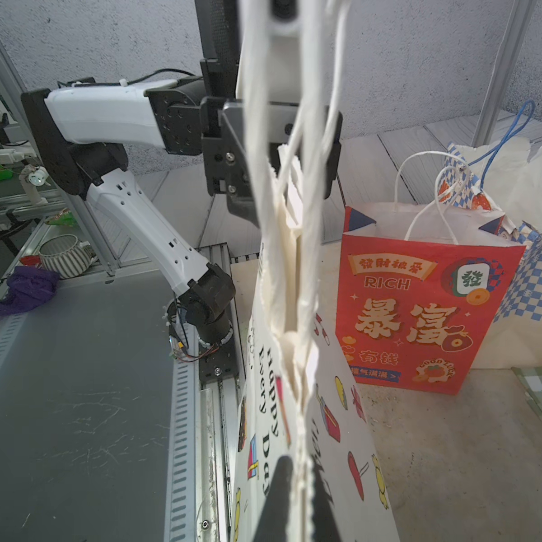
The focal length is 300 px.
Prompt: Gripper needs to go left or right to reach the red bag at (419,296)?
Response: right

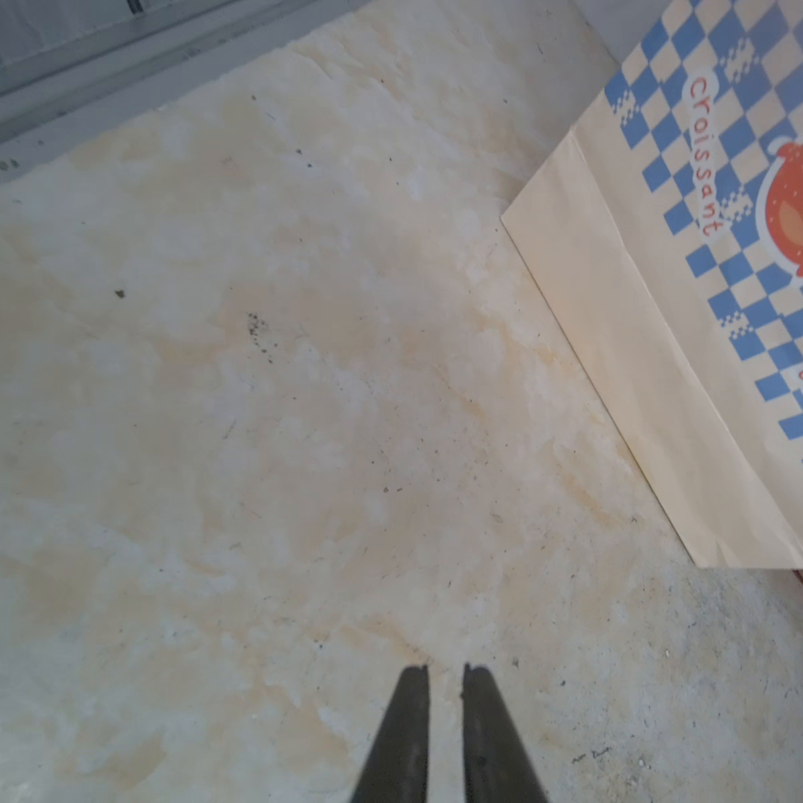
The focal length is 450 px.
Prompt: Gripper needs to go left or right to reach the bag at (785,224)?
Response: right

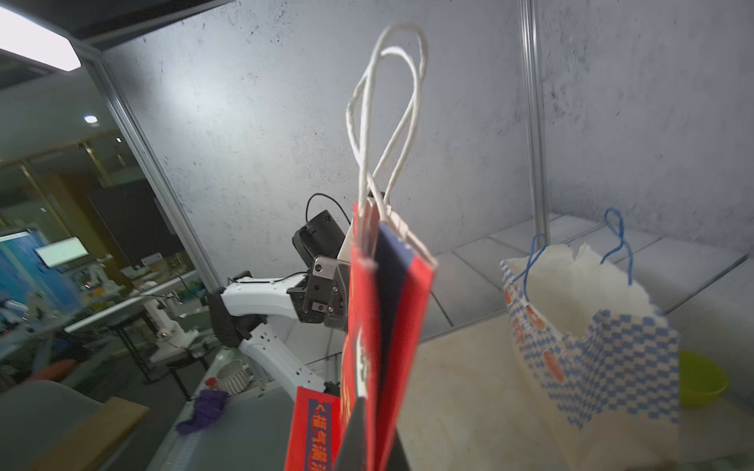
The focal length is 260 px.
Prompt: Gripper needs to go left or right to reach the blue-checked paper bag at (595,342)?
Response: right

